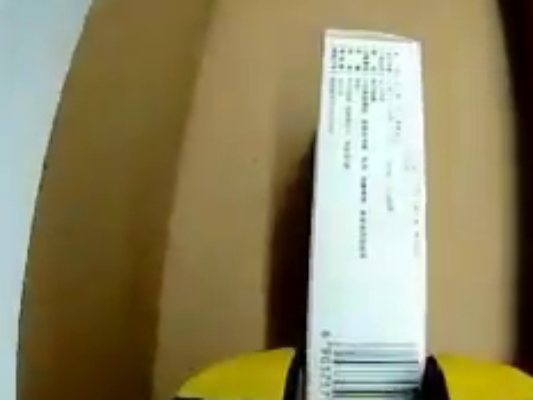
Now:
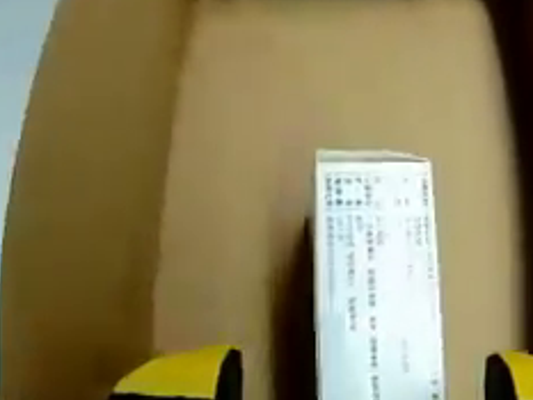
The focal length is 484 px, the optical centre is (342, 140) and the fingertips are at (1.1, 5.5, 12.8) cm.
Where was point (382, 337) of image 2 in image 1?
[371, 176]
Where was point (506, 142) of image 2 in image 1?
[503, 97]
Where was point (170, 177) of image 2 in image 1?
[197, 97]
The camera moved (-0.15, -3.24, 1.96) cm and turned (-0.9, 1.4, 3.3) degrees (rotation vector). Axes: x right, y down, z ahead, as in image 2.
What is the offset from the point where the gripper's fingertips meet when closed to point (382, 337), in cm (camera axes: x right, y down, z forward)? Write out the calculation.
In image 1: (371, 176)
Lens distortion: too large to triangulate
Depth by eye ≈ 10.1 cm
Right of the camera ≈ 0.9 cm
Down from the camera ≈ 4.4 cm
From the fingertips = (right, down, depth) − fingertips = (0.9, 4.4, 10.1) − (1.1, 5.5, 12.8) = (-0.2, -1.1, -2.7) cm
If I closed now, would that point be between the fingertips? maybe
